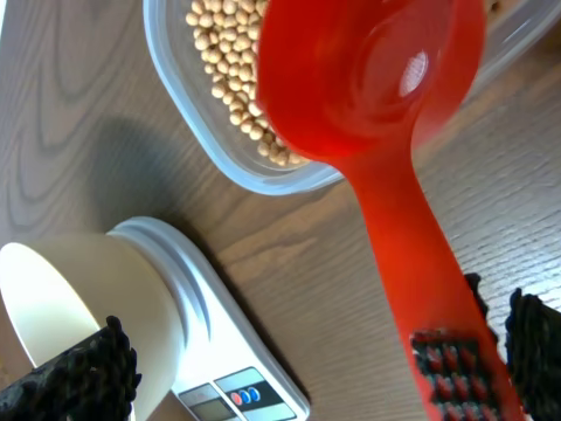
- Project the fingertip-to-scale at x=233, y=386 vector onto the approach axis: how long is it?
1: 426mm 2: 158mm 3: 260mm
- 2
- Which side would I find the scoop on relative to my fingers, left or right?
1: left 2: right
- 2
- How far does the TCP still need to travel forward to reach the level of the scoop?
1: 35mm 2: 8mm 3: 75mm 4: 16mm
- 3
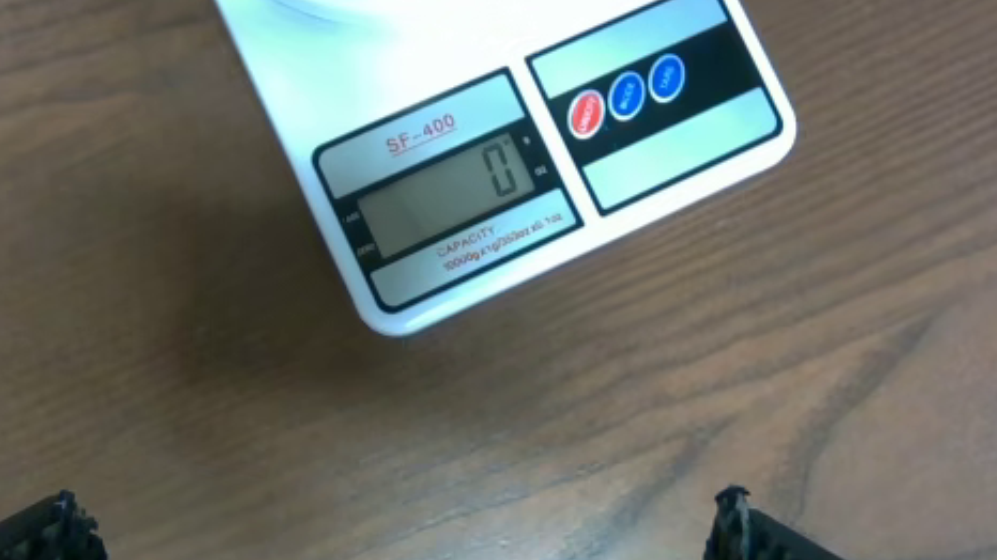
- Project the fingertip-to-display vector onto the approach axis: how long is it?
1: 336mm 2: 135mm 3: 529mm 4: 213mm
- 2
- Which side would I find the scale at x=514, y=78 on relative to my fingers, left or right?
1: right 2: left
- 1
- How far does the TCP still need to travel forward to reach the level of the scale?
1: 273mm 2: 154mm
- 2
